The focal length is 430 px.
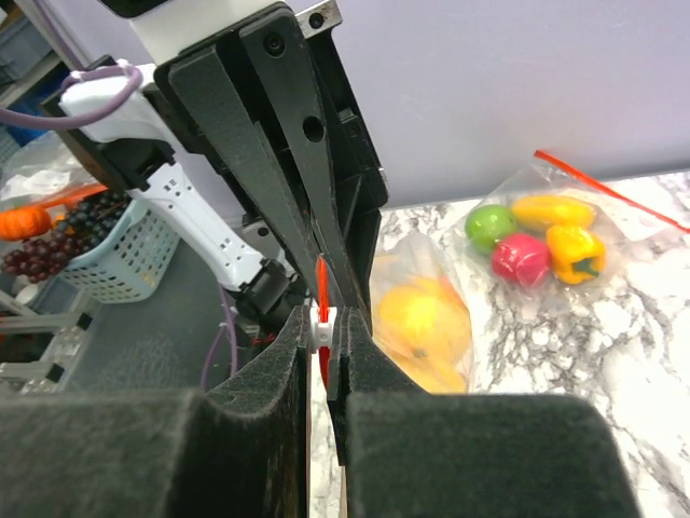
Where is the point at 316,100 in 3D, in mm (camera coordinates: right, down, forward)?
(-11, -59, 157)

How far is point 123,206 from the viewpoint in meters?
0.808

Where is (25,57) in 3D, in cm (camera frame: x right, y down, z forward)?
(-149.7, -94.5, 195.4)

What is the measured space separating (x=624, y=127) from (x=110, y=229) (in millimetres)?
900

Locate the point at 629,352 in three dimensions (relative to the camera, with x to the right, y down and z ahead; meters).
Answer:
(0.360, 0.116, 0.536)

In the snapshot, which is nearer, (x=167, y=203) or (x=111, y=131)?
(x=111, y=131)

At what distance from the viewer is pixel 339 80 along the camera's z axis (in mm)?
190

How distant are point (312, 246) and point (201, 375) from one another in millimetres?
632

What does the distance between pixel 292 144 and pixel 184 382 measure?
0.660 metres

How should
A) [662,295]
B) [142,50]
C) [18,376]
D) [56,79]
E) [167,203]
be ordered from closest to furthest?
1. [167,203]
2. [662,295]
3. [142,50]
4. [18,376]
5. [56,79]

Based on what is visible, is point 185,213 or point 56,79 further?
point 56,79

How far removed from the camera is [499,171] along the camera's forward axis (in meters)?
0.774

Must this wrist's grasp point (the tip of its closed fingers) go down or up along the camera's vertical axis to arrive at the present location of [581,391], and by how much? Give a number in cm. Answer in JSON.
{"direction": "down", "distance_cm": 14.4}

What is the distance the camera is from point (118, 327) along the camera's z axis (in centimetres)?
85.9

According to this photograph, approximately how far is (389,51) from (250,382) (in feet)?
2.138

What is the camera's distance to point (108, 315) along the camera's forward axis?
0.891 metres

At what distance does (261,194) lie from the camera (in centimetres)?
16.4

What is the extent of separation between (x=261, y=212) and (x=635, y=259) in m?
0.636

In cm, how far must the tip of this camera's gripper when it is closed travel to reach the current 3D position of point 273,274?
49.4

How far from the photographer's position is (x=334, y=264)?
16.0cm

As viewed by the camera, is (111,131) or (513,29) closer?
(111,131)

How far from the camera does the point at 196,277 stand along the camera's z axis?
0.879 meters

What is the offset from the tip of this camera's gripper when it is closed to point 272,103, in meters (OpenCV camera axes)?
(-0.021, -0.077, 0.008)

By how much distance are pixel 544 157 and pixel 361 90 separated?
334 mm

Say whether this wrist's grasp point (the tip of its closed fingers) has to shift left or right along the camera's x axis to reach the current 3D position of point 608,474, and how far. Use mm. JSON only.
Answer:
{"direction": "right", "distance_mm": 26}

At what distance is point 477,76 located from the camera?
643mm

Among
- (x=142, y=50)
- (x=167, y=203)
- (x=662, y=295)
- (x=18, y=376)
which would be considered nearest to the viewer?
(x=167, y=203)
